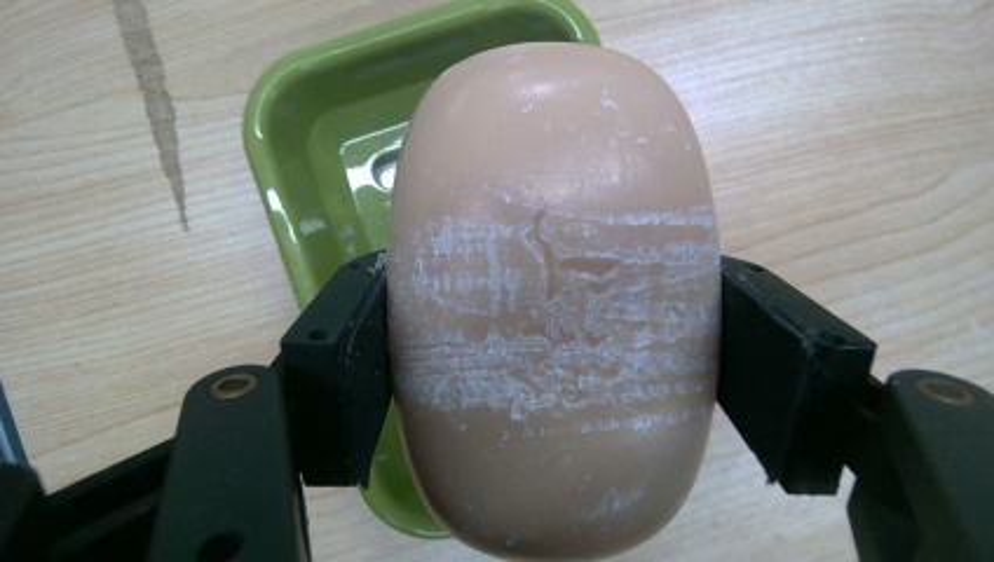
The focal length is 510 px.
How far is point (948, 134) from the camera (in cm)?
16.4
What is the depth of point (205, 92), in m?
0.158
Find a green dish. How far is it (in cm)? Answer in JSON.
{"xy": [334, 99], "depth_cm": 13.9}
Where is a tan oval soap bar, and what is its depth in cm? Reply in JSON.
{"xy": [554, 270], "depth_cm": 6.9}
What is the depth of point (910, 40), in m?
0.164
